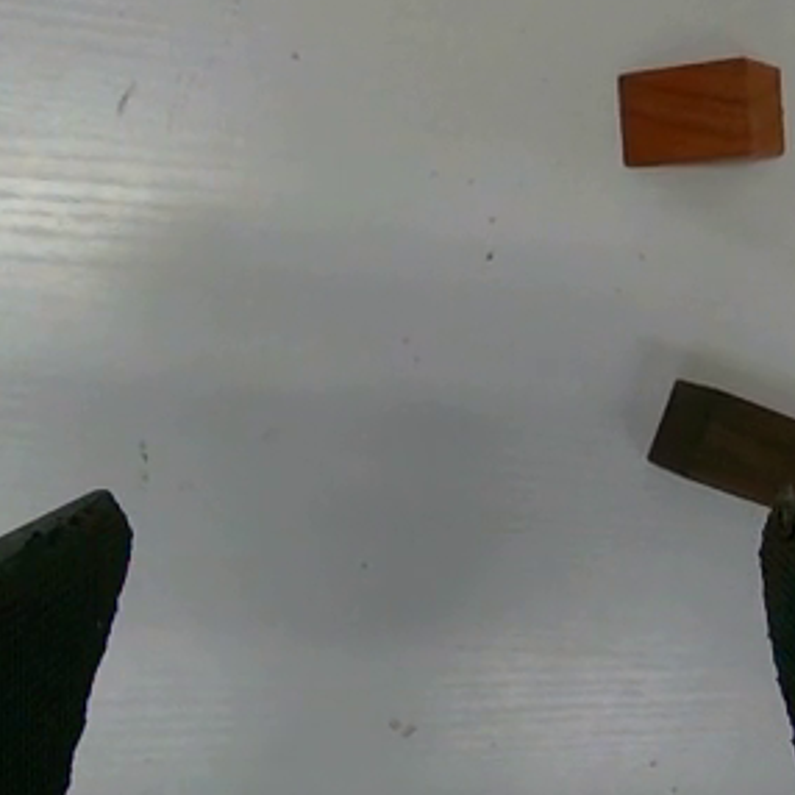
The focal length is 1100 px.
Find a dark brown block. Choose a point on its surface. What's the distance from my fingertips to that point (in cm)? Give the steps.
Where the fingertips would meet: pixel (436, 510), depth ~ 14.9 cm
Dark brown block: pixel (718, 440), depth ~ 34.1 cm
Forward = object depth - fingertip depth = 34.1 - 14.9 = 19.2 cm
Right of the fingertips ~ 8.0 cm
Down from the fingertips ~ 0.0 cm
Straight-line distance = sqrt(forward**2 + right**2 + down**2) = sqrt(19.2**2 + 8.0**2 + 0.0**2) = 20.8 cm
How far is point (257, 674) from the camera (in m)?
0.34
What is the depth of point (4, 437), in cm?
31.0
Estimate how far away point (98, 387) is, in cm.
31.6
